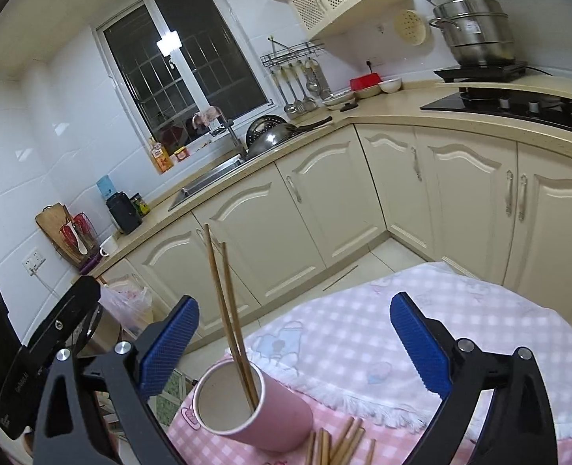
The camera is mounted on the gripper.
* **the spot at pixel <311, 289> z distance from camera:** 1.404 m
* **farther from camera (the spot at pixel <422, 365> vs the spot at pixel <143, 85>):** The spot at pixel <143, 85>
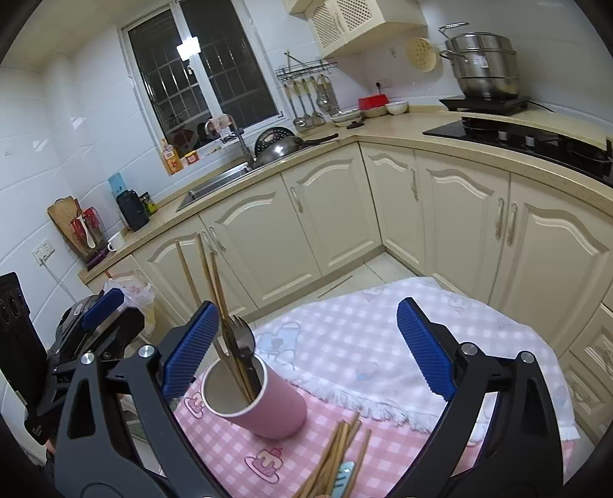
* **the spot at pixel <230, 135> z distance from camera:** 1.329 m
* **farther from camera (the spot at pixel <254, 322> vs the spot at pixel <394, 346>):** The spot at pixel <254, 322>
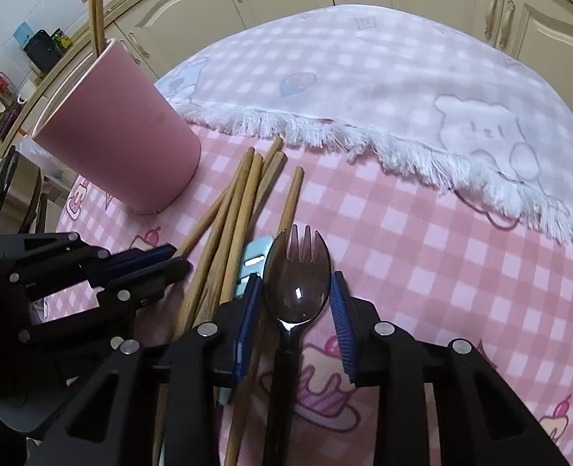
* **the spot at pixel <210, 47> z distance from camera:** 0.252 m
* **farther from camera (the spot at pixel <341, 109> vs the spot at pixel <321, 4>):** The spot at pixel <321, 4>
